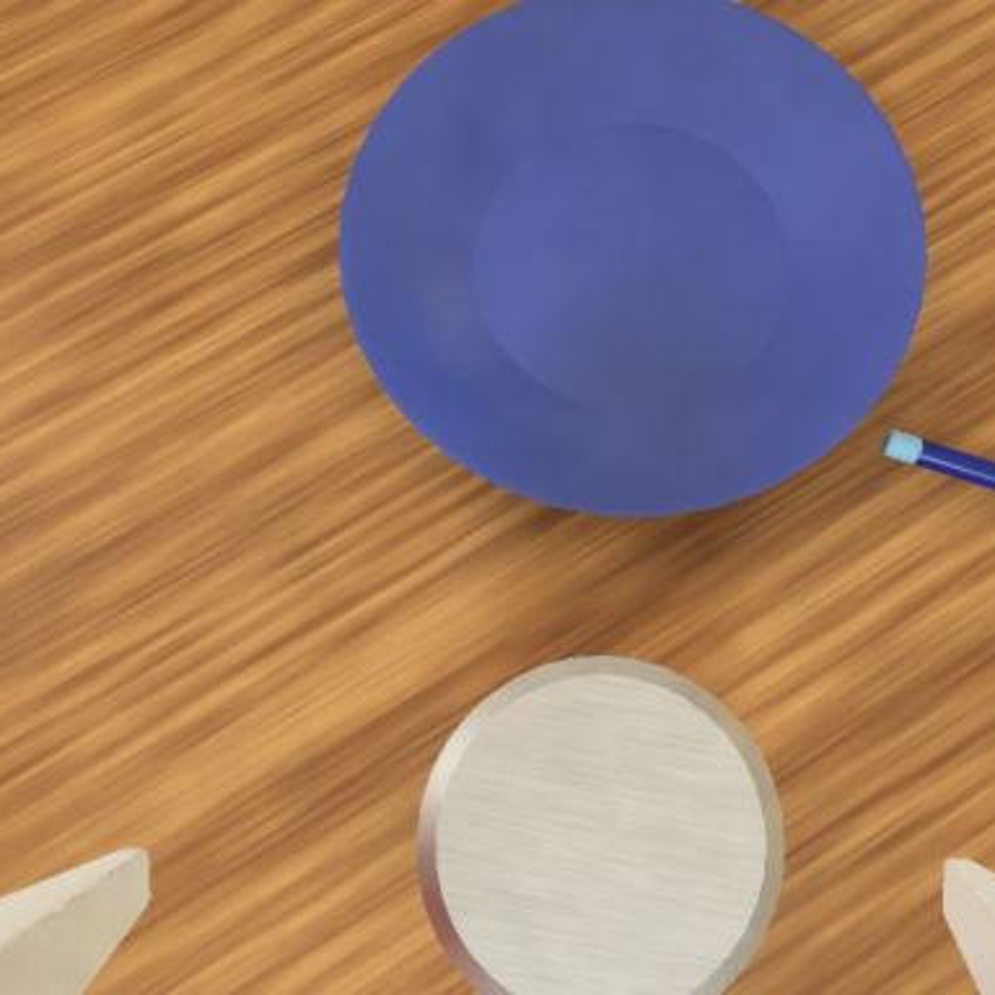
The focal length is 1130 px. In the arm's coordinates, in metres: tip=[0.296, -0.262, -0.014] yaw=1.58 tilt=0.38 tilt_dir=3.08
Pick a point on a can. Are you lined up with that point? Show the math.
Can: pixel (599, 835)
Going straight down, the gripper lands at: (561, 854)
Offset right in the image ≈ 0.007 m
Offset up in the image ≈ 0.004 m
Image right, in the arm's axes = (cos(yaw), sin(yaw)) = (cos(1.58), sin(1.58)) = (-0.009, 1.000)
Image up, in the arm's axes = (-sin(yaw), cos(yaw)) = (-1.000, -0.009)
Move = offset right × image right + offset up × image up = 0.007 × (-0.009, 1.000) + 0.004 × (-1.000, -0.009) = (-0.004, 0.007) m
New position = tip + move = (0.296, -0.262) + (-0.004, 0.007) = (0.292, -0.255) m
Length of the move = √((-0.004)² + 0.007²) = 0.008 m
Lined up (within 0.02 m)? 0.008 < 0.02, so yes
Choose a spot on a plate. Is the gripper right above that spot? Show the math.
Plate: pixel (633, 252)
Going straight down, the gripper lands at: (561, 854)
Offset right in the image ≈ 0.016 m
Offset up in the image ≈ 0.178 m
Image right, in the arm's axes = (cos(yaw), sin(yaw)) = (cos(1.58), sin(1.58)) = (-0.009, 1.000)
Image up, in the arm's axes = (-sin(yaw), cos(yaw)) = (-1.000, -0.009)
Move = offset right × image right + offset up × image up = 0.016 × (-0.009, 1.000) + 0.178 × (-1.000, -0.009) = (-0.178, 0.014) m
New position = tip + move = (0.296, -0.262) + (-0.178, 0.014) = (0.118, -0.248) m
Length of the move = √((-0.178)² + 0.014²) = 0.179 m
Lined up (within 0.02 m)? 0.179 ≥ 0.02, so no
